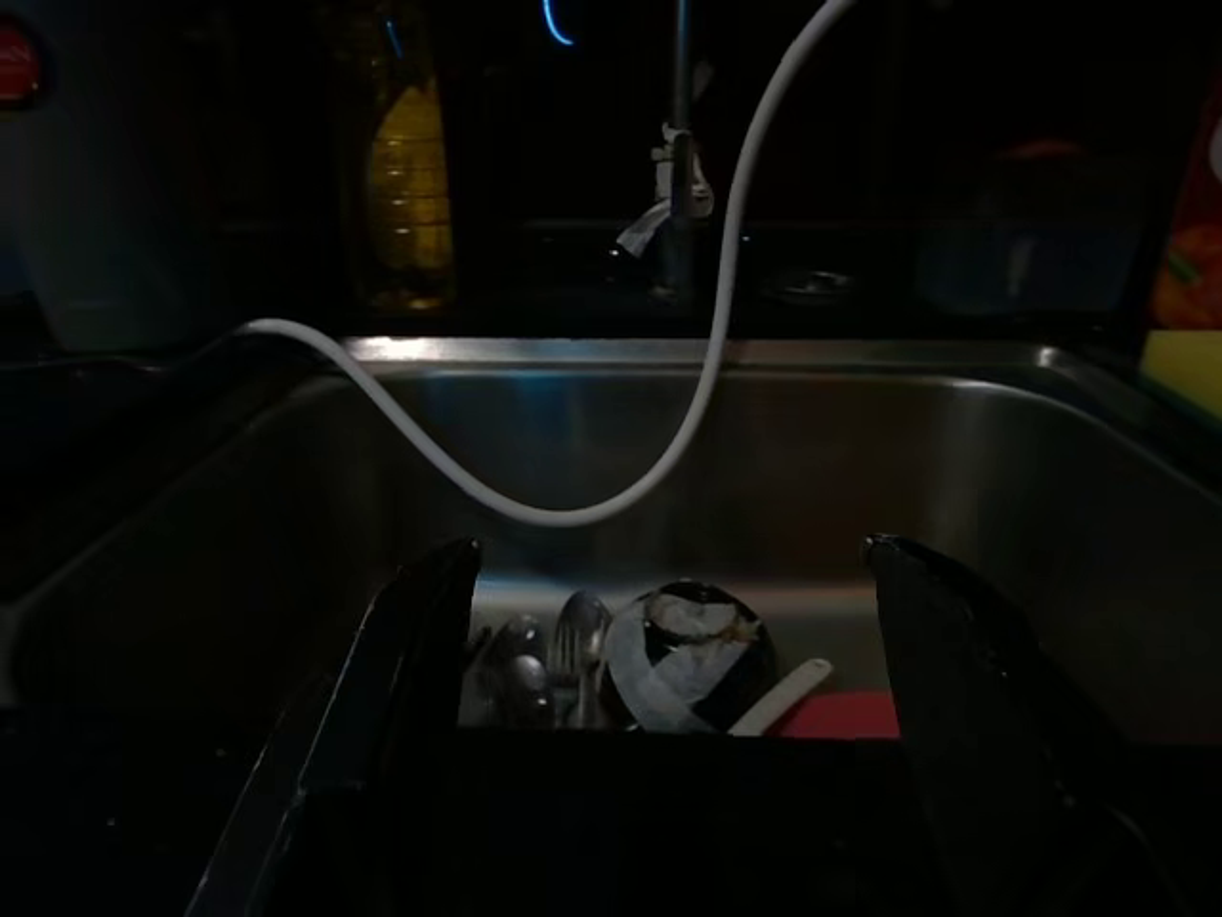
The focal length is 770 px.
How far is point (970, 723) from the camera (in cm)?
8.1
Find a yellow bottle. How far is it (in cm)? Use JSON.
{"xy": [411, 172], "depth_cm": 54.8}
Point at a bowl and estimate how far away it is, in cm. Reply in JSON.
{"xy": [695, 650], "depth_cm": 47.8}
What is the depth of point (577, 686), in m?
0.52
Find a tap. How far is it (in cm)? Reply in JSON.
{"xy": [669, 172], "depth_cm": 53.1}
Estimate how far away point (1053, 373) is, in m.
0.52
